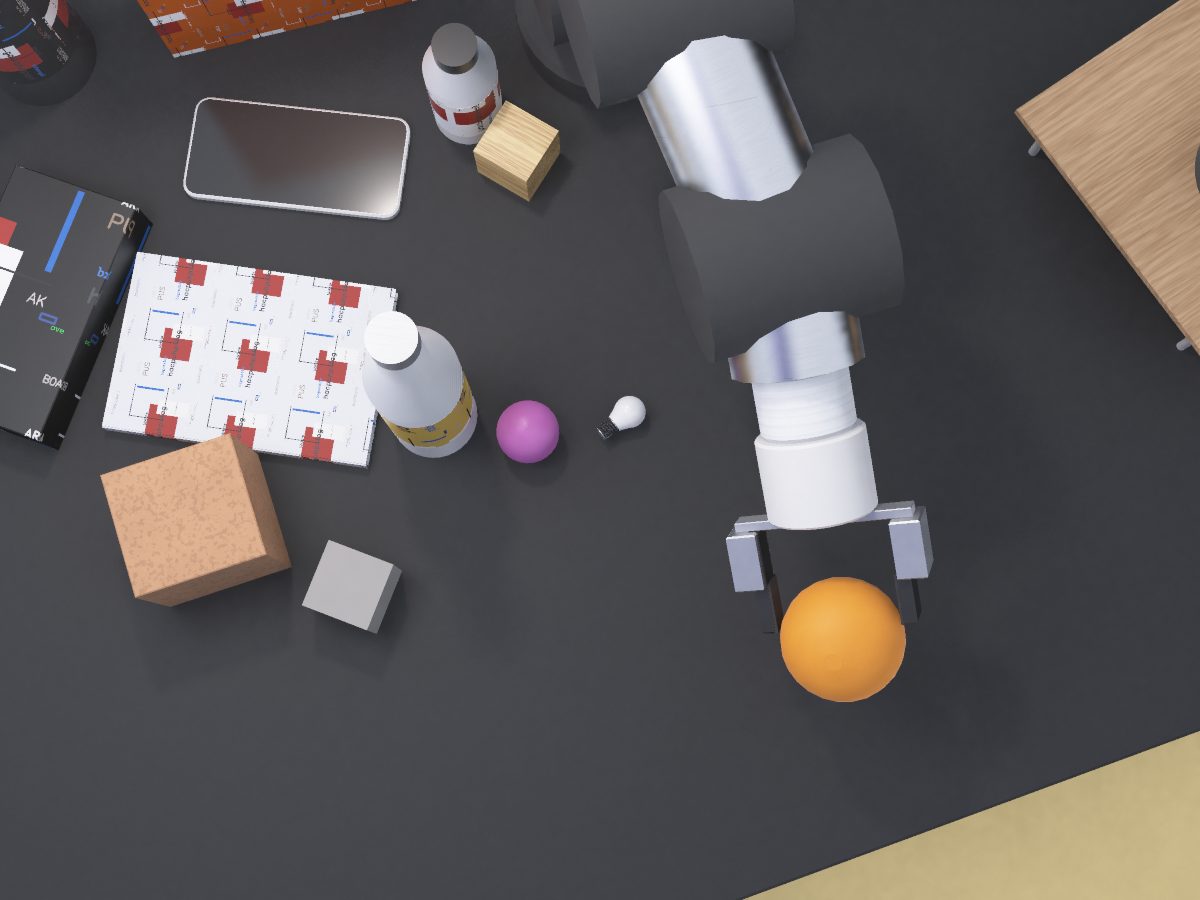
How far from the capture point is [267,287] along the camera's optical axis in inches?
43.94

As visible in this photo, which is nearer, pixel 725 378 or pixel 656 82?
pixel 656 82

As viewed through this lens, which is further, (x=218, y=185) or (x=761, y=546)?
(x=218, y=185)

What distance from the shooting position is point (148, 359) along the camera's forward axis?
110.8 cm

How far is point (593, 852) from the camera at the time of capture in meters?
1.065

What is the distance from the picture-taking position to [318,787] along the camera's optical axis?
107.2 cm

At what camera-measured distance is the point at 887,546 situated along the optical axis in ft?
3.603

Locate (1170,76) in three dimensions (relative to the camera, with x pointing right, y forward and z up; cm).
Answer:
(38.8, 108.8, 25.4)

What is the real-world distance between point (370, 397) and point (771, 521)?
0.834 ft

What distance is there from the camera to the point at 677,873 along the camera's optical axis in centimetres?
106.3

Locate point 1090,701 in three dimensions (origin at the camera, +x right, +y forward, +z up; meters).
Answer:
(0.331, 1.081, -0.170)

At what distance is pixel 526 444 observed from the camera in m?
1.070

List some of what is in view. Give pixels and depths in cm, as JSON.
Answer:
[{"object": "phone", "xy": [297, 158], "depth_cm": 113.6}, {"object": "book", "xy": [246, 359], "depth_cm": 110.8}]

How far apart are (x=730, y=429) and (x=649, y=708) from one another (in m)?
0.200

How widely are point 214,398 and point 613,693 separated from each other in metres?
0.341

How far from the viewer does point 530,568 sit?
1096mm

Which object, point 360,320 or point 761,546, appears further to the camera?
point 360,320

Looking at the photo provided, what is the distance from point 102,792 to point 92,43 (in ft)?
1.733
